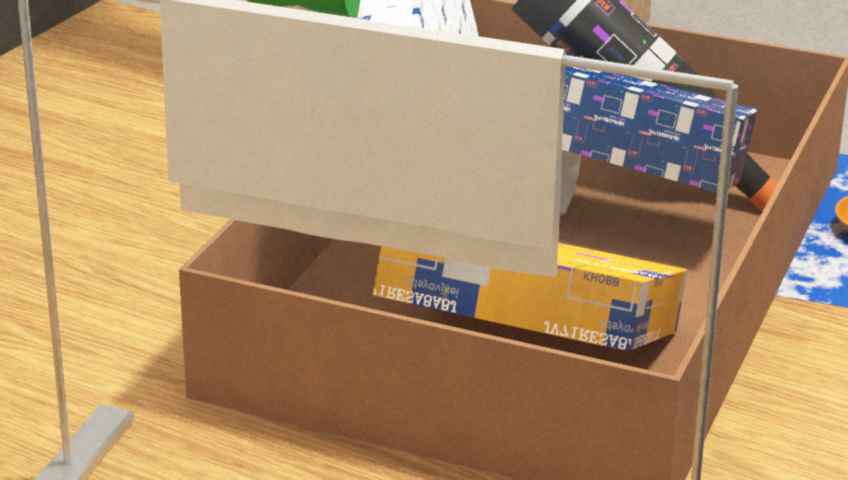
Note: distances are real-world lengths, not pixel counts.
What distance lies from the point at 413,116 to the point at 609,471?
36.2 cm

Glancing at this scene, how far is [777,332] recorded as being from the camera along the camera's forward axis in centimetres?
170.4

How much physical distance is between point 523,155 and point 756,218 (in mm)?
672

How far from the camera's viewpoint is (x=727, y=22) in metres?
3.808

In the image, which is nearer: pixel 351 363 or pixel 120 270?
pixel 351 363

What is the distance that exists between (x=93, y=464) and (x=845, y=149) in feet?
6.851

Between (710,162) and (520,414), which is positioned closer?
(520,414)

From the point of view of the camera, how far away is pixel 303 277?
1.770 metres

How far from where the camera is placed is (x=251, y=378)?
61.95 inches

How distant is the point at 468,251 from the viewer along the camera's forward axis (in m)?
1.311

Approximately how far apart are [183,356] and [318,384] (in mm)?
165

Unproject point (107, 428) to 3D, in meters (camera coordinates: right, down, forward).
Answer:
(-0.245, 0.146, 1.553)

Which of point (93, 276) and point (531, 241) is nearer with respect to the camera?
point (531, 241)

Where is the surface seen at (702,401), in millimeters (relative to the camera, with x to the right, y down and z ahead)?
(180, 104, 1292)

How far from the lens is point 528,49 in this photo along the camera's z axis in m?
1.215

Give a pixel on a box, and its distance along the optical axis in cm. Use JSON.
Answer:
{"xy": [546, 304], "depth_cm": 155.3}

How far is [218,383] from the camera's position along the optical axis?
1.589m

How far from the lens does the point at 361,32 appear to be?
124.6cm
